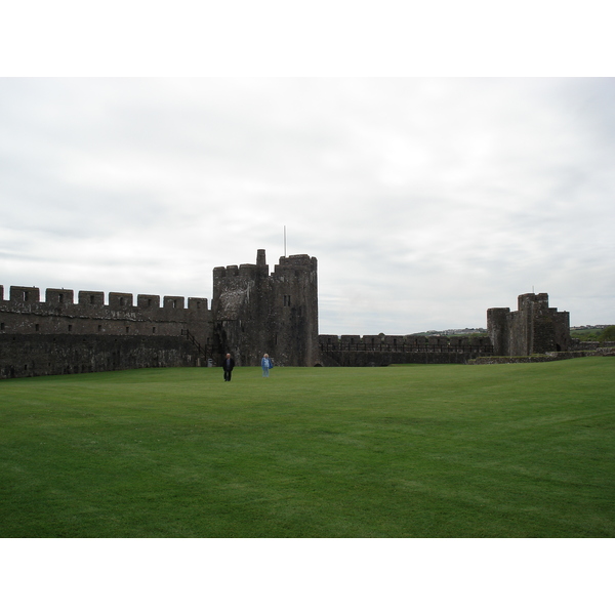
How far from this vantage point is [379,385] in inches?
643

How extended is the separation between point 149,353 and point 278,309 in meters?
10.5

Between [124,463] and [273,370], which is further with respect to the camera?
[273,370]

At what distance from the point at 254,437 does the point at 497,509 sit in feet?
14.2

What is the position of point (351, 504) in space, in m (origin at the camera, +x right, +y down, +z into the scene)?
(0.49, 2.22, 6.21)

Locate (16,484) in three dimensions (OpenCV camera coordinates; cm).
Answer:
(-358, 218, 681)

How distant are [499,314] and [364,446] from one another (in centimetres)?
3421

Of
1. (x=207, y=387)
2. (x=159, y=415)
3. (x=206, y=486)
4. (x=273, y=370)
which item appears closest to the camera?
(x=206, y=486)

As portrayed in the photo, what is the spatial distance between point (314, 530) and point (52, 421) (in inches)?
274

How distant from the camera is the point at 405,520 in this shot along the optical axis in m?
5.79

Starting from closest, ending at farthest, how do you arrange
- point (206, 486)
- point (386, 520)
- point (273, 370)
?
point (386, 520), point (206, 486), point (273, 370)

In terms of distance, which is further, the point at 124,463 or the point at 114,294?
the point at 114,294

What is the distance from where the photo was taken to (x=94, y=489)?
6656 mm

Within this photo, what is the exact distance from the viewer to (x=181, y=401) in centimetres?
1348

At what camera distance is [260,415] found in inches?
437

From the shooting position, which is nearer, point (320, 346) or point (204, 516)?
point (204, 516)

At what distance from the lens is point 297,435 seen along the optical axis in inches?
366

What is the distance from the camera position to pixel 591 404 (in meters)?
11.1

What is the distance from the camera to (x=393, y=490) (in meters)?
6.64

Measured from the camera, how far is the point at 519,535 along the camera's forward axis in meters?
5.43

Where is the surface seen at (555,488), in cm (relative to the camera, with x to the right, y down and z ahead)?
(300, 219, 670)

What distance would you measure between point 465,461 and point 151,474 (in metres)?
4.30

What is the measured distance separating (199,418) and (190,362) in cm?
2370
